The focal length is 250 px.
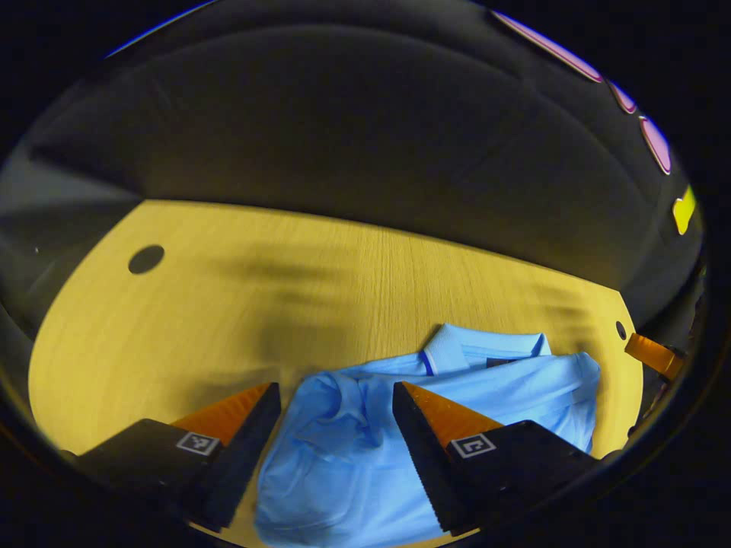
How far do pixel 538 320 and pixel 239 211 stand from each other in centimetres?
45.1

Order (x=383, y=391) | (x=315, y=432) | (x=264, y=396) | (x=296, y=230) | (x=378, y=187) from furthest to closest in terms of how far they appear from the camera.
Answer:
(x=296, y=230), (x=378, y=187), (x=383, y=391), (x=315, y=432), (x=264, y=396)

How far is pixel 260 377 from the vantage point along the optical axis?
17.0 cm

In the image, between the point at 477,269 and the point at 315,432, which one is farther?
the point at 477,269

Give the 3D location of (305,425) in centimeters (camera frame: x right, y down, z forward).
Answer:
(-4.1, 12.8, 14.5)

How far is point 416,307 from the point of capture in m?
0.250

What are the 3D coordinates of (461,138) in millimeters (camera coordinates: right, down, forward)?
(85, -130, 165)

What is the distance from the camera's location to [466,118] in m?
0.143

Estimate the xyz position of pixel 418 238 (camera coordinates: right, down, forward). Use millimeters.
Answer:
(74, -55, 328)

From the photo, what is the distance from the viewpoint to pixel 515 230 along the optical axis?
26.8cm

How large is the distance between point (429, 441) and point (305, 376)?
126 millimetres

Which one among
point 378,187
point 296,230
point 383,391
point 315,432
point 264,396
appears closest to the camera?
point 264,396

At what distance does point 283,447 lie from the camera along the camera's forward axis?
12.7 centimetres

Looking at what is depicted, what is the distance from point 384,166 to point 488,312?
0.216 m

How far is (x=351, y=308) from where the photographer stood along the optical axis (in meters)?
0.236

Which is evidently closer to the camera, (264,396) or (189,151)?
(264,396)

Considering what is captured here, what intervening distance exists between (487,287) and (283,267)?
0.834 feet

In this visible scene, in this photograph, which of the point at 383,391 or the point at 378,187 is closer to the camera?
the point at 383,391

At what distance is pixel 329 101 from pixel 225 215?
0.767ft

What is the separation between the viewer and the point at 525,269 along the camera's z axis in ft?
1.099

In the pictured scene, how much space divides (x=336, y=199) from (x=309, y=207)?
4.0 cm

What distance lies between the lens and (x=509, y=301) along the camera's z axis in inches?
11.04

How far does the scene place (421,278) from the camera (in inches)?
11.06
